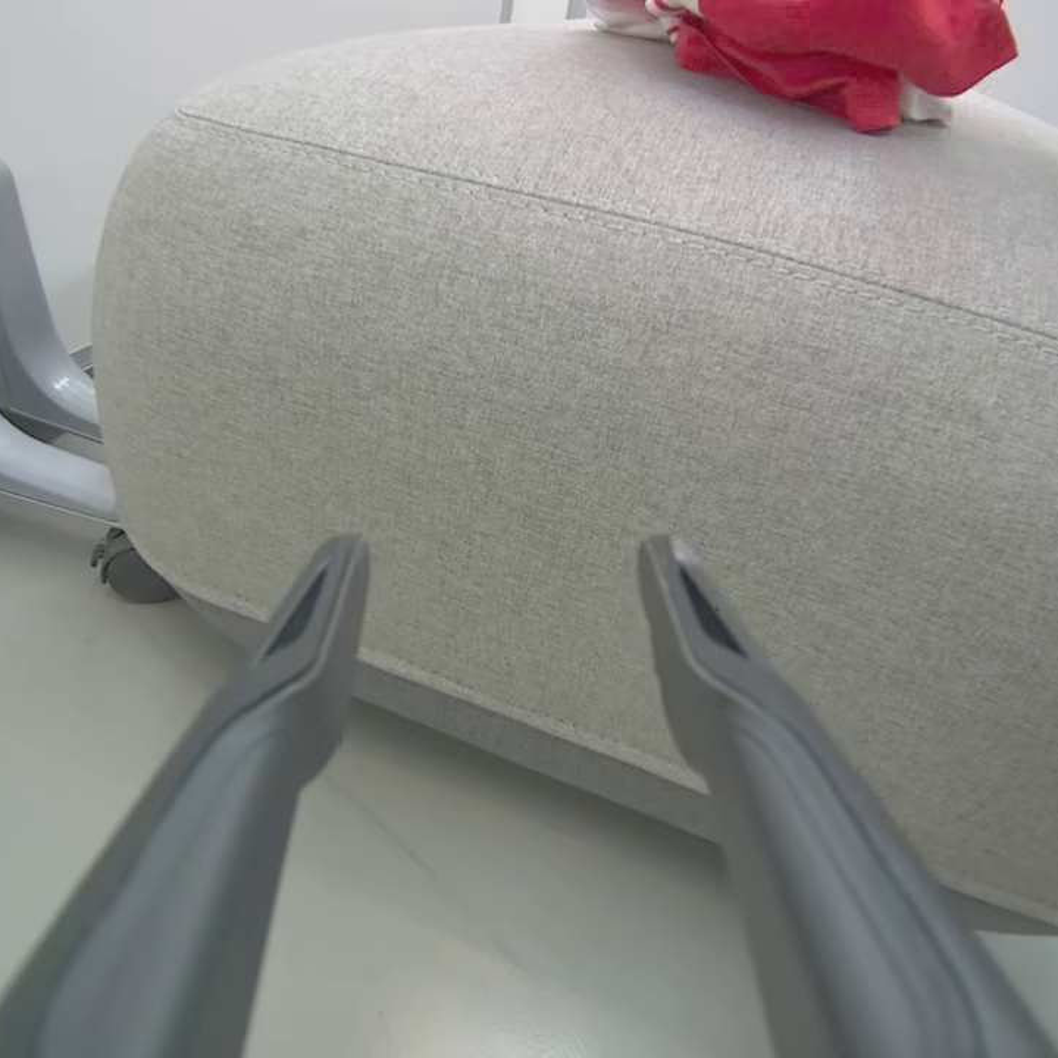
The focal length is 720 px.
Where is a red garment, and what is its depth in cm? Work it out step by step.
Position in the image: (825, 53)
Edges: (681, 65), (1002, 65)
Size in the image = 1002 − 681 = 321 px
Physical size ≈ 12.5 cm
Distance = focal length × physical size / size in the image = 720 × 12.5 / 321 = 28.0 cm
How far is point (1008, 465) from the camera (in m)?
0.21
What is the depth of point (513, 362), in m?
0.24
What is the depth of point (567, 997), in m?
0.35
